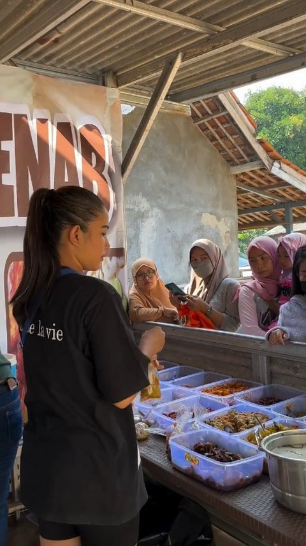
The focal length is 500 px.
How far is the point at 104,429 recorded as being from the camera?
4.21ft

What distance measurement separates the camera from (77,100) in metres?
3.35

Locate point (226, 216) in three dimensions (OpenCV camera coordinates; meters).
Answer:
(1.35, -1.03, 9.10)

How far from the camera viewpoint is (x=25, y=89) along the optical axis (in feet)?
10.3

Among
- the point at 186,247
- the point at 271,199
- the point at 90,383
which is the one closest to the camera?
the point at 90,383

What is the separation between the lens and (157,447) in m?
2.14

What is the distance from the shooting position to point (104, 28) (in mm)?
3148

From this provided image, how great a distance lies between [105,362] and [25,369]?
0.90 ft

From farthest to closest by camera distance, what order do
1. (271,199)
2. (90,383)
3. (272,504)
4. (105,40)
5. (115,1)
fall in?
(271,199) → (105,40) → (115,1) → (272,504) → (90,383)

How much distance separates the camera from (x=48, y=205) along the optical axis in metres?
1.39

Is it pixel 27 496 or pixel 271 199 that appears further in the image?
pixel 271 199

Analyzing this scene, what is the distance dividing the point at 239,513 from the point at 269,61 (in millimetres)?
3059

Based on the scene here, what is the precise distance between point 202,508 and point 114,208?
2100 mm

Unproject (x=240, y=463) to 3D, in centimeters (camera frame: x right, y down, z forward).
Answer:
(31, 67, 174)

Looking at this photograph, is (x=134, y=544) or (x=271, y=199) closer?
(x=134, y=544)

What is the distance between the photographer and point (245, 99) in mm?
45594

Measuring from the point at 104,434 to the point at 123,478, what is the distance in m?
0.13

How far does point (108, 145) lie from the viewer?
3.50 meters

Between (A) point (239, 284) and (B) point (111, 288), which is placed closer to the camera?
(B) point (111, 288)

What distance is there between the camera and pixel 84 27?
3168 millimetres

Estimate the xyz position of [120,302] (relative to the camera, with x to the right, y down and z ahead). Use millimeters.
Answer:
(-85, 78, 1292)

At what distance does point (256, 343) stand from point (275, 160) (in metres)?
6.83

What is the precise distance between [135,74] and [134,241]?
3.80m
